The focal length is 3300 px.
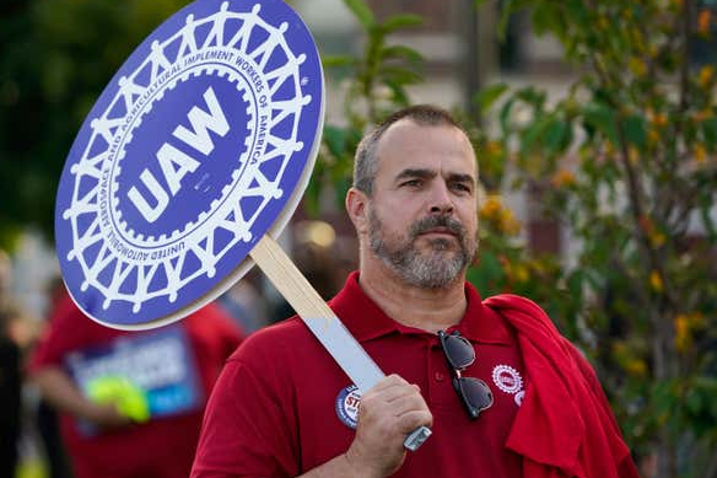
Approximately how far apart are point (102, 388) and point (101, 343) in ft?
0.62

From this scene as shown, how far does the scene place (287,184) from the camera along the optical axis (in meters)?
6.39

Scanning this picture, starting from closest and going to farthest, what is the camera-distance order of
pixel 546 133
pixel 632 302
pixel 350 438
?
1. pixel 350 438
2. pixel 546 133
3. pixel 632 302

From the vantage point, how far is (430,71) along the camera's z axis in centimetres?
5082

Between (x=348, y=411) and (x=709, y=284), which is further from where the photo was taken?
(x=709, y=284)

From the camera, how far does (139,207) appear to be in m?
6.80

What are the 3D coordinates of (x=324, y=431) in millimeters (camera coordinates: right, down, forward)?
(-65, 373, 6389)

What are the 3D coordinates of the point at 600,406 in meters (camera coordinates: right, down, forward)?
(0.51, 0.35, 6.93)

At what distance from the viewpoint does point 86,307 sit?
6806 mm

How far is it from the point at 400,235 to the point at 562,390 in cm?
46

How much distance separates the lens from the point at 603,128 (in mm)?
8910

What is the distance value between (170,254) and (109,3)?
1260 inches

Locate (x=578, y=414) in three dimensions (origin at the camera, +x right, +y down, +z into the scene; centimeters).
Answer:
(44, 35, 659)

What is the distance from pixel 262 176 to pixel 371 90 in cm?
372

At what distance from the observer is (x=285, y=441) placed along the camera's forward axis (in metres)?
6.42

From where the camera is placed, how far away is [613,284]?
33.6 feet

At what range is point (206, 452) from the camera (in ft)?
21.2

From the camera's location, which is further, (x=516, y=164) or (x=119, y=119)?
(x=516, y=164)

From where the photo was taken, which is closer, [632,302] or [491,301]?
[491,301]

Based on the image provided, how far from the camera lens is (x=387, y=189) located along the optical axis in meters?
6.83

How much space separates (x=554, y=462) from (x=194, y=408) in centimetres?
624

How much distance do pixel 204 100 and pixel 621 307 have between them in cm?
373

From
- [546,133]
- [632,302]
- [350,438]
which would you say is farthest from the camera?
[632,302]
